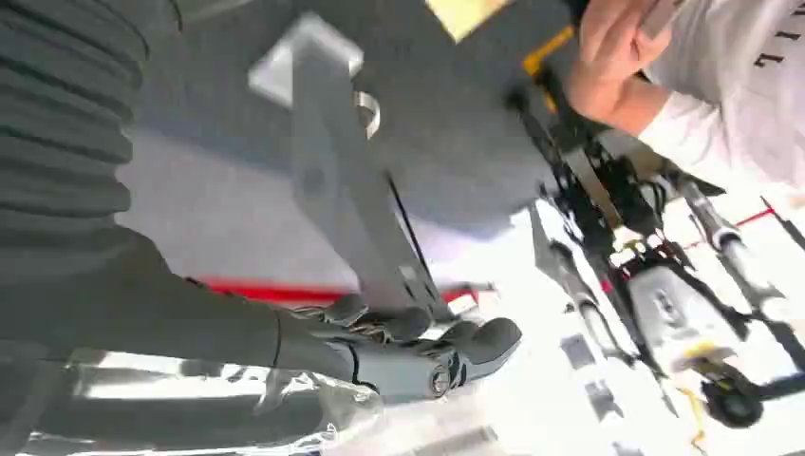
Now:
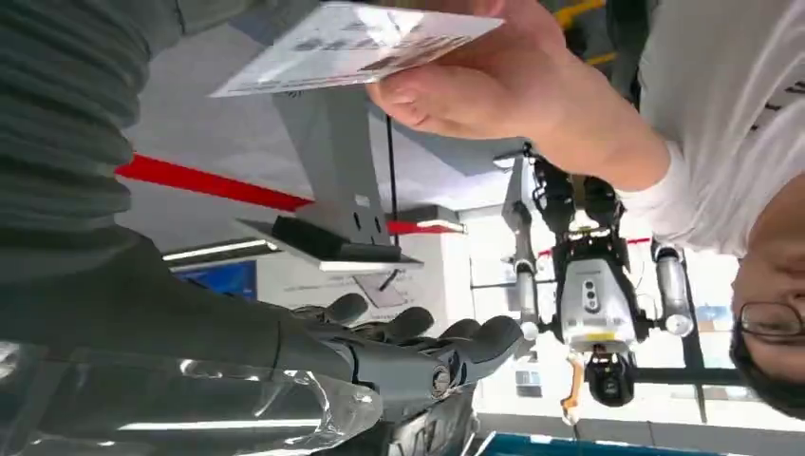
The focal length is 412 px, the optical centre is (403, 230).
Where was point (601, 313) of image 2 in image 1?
[687, 323]
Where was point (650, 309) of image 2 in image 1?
[739, 304]
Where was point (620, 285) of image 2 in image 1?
[693, 287]
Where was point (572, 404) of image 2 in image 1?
[701, 437]
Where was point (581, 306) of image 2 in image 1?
[661, 321]
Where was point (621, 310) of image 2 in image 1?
[707, 311]
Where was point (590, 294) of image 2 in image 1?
[667, 307]
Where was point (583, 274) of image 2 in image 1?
[648, 286]
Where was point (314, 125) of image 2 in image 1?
[341, 214]
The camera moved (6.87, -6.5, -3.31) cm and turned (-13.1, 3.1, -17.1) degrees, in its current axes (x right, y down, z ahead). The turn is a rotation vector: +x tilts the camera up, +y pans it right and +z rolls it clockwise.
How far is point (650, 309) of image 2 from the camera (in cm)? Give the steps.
Match in image 1: (739, 304)
Lens distortion: small
Without the rotation = (739, 304) rotated by (13.1, -3.1, 17.1) degrees = (672, 294)
Parallax in x = 672 − 650 = 22 px
Pixels from centre = 672 − 403 = 269 px
Depth = (focal length × move right − pixels from centre × move ahead) / parallax = (412 × 6.87 − 269 × (-3.31)) / 22 = (2830.44 − (-890.39)) / 22 = 3720.83 / 22 = 169.1 cm
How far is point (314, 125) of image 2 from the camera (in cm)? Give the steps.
Match in image 1: (341, 214)
Lens distortion: small
Without the rotation = (341, 214) rotated by (13.1, -3.1, 17.1) degrees = (338, 96)
Parallax in y = 96 − 125 = -29 px
Pixels from centre = 96 − 230 = -134 px
Depth = (focal length × move down − pixels from centre × move ahead) / parallax = (412 × (-6.5) − (-134) × (-3.31)) / (-29) = (-2678 − 443.54) / (-29) = -3121.54 / (-29) = 107.6 cm
